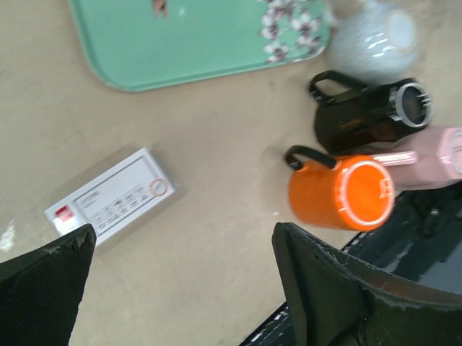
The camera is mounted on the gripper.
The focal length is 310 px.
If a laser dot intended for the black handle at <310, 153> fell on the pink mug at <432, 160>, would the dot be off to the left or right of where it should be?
right

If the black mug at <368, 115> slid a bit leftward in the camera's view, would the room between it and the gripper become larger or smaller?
smaller

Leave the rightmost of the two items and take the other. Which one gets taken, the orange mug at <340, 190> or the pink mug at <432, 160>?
the orange mug

